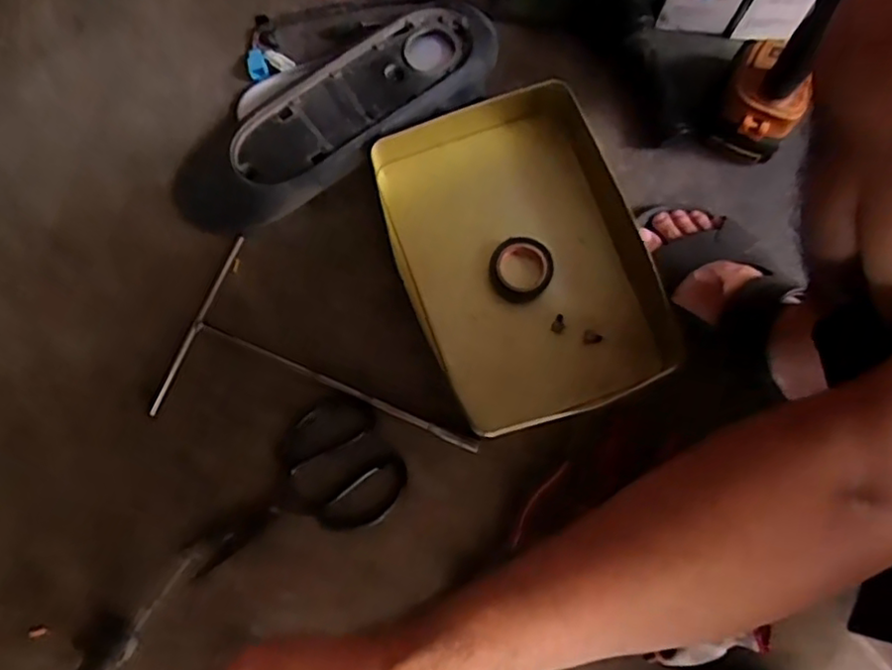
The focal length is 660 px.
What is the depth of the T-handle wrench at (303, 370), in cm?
63.8
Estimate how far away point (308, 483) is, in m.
0.614
